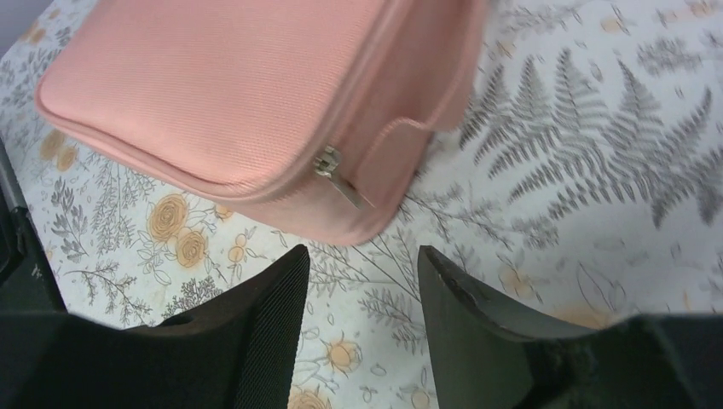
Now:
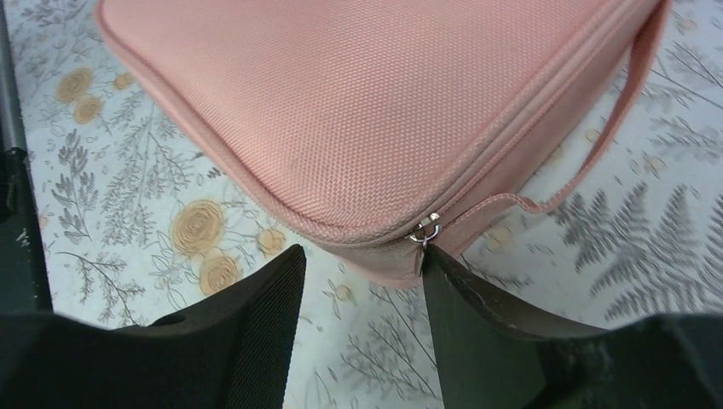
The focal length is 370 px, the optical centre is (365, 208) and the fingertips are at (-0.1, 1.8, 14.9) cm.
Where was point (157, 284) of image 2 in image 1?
[145, 270]
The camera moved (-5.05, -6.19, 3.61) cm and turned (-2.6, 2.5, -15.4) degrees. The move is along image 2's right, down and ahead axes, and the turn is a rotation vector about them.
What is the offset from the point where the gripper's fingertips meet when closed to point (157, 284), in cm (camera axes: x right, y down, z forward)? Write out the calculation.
Match in image 1: (145, 270)
Lens distortion: small
Corrected for the turn = (145, 270) rotated by (2.6, -2.5, 15.4) degrees = (117, 190)
Disparity in y = 190 - 284 = -94 px
Pixels from centre = 190 - 208 = -18 px
Depth = (focal length × move down - pixels from centre × move ahead) / disparity = (370 × (-6.19) - (-18) × 3.61) / (-94) = (-2290.3 - (-64.98)) / (-94) = -2225.32 / (-94) = 23.7 cm
Right of the camera = (x - centre x) × depth / focal length = (157 - 365) × 23.7 / 370 = -13.3 cm
Down from the camera = (y - centre y) × depth / focal length = (284 - 208) × 23.7 / 370 = 4.9 cm
Offset = (right, down, depth) - fingertips = (-13.3, 4.9, 23.7) - (-0.1, 1.8, 14.9) = (-13.2, 3.1, 8.8) cm
Would the fingertips close on that exact spot? no
